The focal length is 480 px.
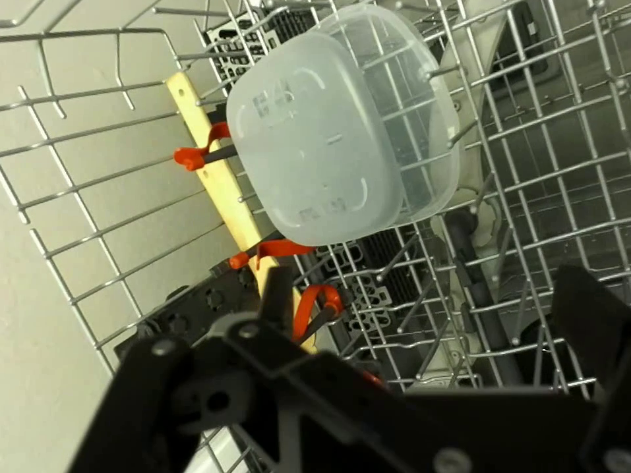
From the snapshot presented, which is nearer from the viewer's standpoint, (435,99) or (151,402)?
(151,402)

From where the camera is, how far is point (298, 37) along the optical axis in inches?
12.24

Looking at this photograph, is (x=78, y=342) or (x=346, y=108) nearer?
(x=346, y=108)

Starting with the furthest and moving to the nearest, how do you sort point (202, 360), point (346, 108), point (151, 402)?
point (346, 108) > point (202, 360) > point (151, 402)

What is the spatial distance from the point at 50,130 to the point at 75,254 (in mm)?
135

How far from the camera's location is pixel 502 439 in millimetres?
84

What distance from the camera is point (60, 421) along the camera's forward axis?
19.35 inches

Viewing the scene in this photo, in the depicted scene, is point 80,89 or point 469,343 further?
point 80,89

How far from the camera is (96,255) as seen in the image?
0.554 m

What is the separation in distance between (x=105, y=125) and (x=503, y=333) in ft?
1.587

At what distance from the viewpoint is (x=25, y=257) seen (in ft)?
1.636

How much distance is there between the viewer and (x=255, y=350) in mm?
108

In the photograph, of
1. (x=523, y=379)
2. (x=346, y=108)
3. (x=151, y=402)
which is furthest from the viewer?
(x=523, y=379)

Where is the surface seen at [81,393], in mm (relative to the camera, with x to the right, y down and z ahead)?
(-242, 163, 511)

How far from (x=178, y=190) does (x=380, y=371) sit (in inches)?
14.23

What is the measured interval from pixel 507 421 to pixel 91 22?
25.24 inches

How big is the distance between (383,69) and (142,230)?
15.38 inches

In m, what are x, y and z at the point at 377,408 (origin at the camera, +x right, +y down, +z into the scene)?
(0.011, 0.030, 0.083)

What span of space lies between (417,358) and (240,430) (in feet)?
1.286

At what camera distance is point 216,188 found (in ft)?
1.634

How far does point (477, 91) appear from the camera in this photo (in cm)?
35.8

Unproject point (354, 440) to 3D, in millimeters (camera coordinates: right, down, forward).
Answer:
(6, 33, 78)

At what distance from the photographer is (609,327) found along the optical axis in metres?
0.126
